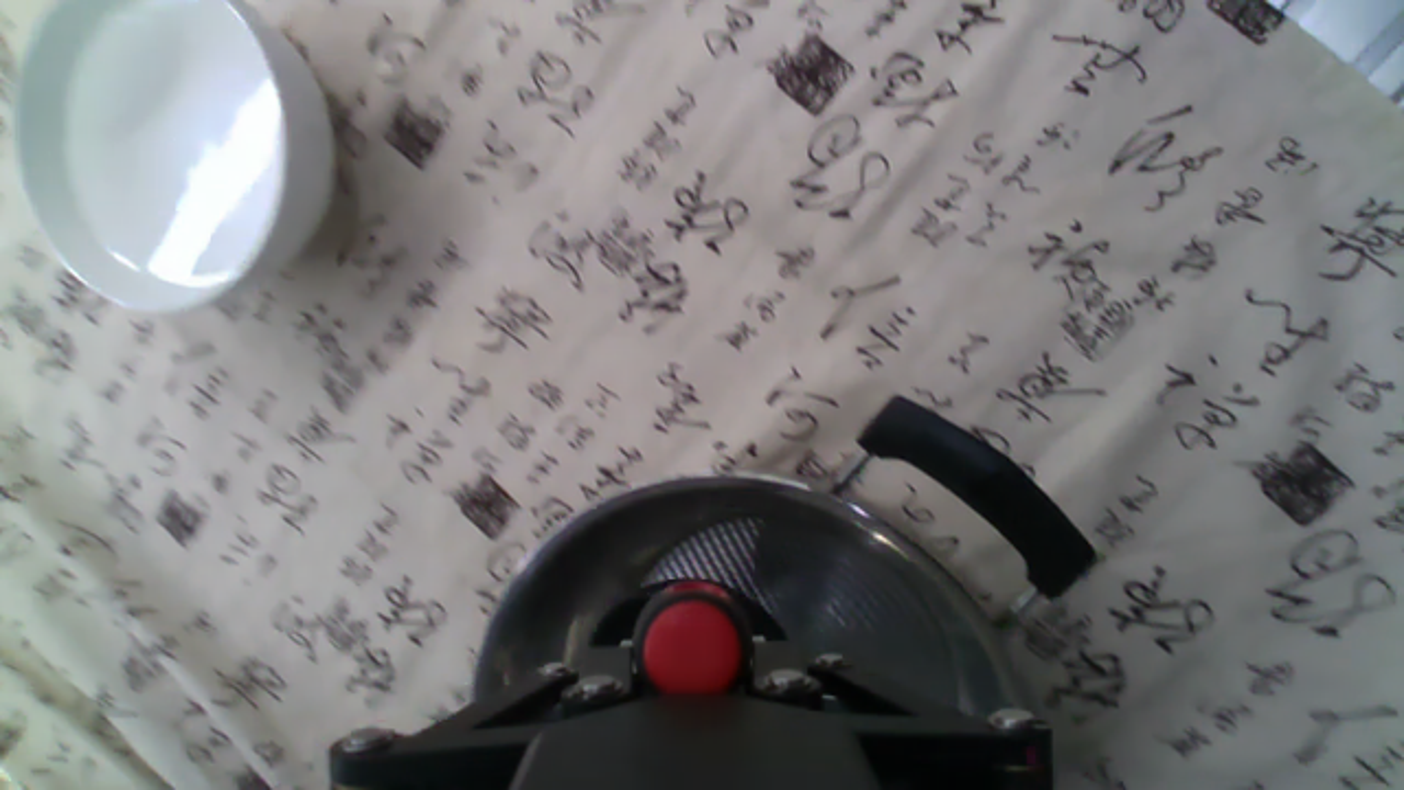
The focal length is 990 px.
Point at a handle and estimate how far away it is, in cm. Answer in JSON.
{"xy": [909, 435], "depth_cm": 41.2}
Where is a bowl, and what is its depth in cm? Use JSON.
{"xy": [172, 130], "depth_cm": 59.3}
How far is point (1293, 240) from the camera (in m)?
0.457
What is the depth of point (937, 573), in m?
0.434
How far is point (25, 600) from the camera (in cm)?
70.6
